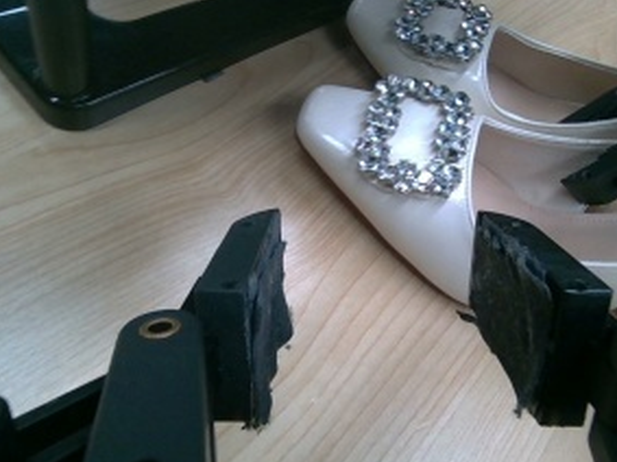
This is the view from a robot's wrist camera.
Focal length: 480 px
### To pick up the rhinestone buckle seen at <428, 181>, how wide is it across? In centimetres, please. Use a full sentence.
The rhinestone buckle seen at <428, 181> is roughly 3.9 cm across.

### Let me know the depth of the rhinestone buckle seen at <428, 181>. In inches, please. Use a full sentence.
Measured from the camera, the rhinestone buckle seen at <428, 181> is 6.9 in away.

